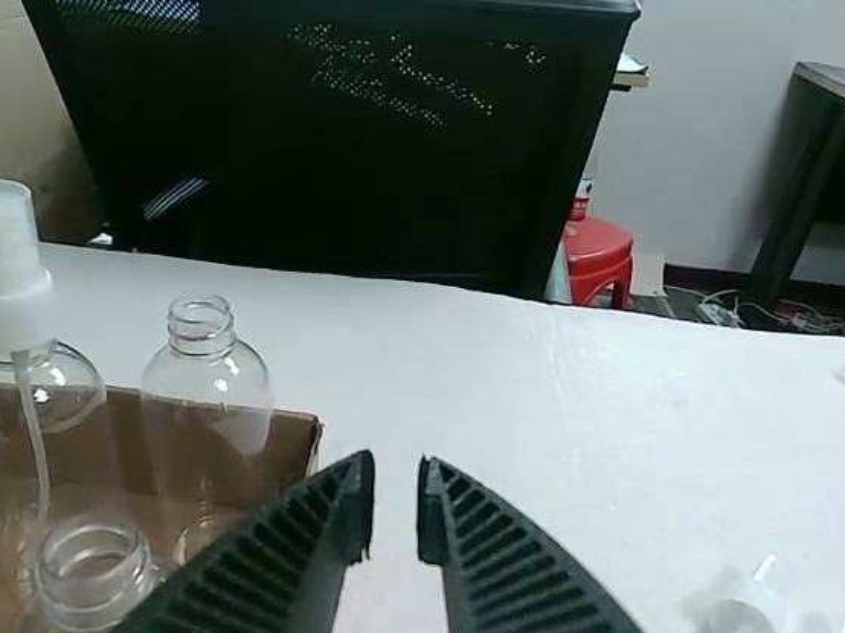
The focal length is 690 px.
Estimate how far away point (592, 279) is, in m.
1.861
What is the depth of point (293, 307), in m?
0.461
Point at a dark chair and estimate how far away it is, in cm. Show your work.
Position in the image: (371, 136)
Endpoints: (84, 149), (589, 149)
Apparent size = 589 − 84 = 505 px
Physical size ≈ 45.2 cm
Depth = focal length × physical size ÷ apparent size = 690 × 45.2 ÷ 505 = 61.8 cm
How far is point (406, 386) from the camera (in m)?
0.396
